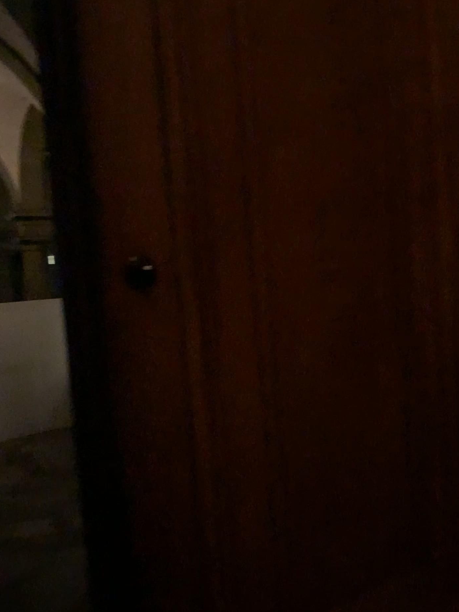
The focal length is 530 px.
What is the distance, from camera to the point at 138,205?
3.13 ft

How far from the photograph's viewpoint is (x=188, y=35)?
99 cm

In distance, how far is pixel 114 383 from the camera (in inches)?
37.1

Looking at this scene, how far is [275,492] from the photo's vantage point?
1147 millimetres

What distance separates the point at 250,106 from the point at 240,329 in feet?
1.55

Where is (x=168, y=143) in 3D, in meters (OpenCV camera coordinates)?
(-0.12, -0.31, 1.00)

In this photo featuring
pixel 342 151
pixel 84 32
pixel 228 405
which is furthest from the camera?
pixel 342 151

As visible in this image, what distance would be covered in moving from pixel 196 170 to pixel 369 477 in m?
0.88

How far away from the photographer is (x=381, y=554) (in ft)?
4.49

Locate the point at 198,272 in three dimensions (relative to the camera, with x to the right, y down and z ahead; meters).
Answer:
(-0.06, -0.07, 1.04)

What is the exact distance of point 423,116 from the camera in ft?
4.69

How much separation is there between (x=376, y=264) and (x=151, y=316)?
65cm

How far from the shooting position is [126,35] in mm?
922

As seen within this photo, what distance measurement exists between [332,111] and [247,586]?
3.60ft

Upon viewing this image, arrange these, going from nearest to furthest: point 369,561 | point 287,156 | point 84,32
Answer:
point 84,32 < point 287,156 < point 369,561

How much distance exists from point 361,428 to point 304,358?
0.26 meters

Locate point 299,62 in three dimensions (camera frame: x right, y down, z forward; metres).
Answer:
(0.16, -0.56, 1.19)

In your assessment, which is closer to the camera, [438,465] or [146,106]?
[146,106]

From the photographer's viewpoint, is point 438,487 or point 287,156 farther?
point 438,487

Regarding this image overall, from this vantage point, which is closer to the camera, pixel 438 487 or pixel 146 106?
pixel 146 106

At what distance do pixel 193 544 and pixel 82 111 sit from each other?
83 cm

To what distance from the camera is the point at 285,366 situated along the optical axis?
1.19m

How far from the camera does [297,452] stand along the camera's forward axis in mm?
1215
